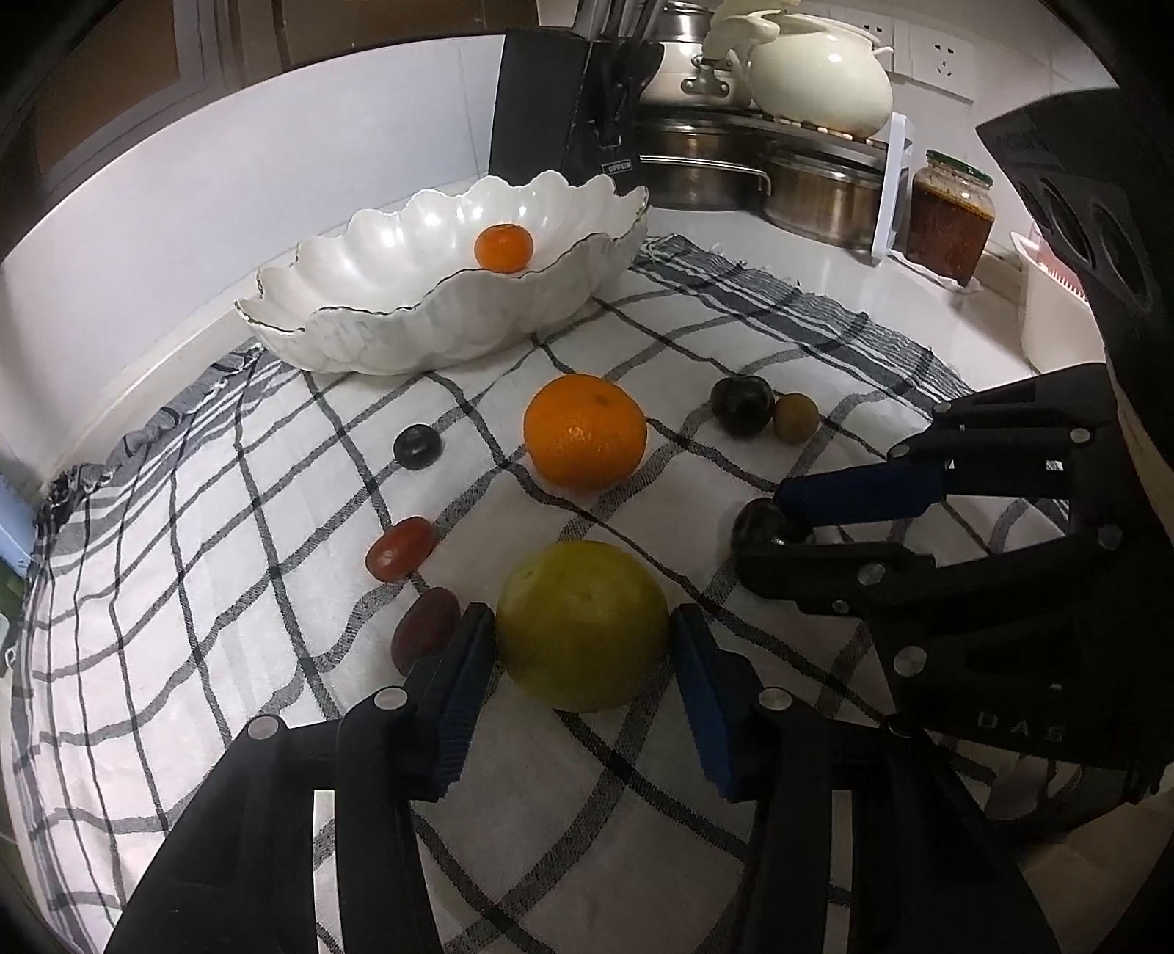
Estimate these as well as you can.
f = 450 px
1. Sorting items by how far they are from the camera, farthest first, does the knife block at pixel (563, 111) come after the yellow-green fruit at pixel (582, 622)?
no
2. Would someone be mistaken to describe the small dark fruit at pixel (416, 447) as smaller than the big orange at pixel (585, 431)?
no
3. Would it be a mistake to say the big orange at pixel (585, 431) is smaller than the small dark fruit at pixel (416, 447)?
yes
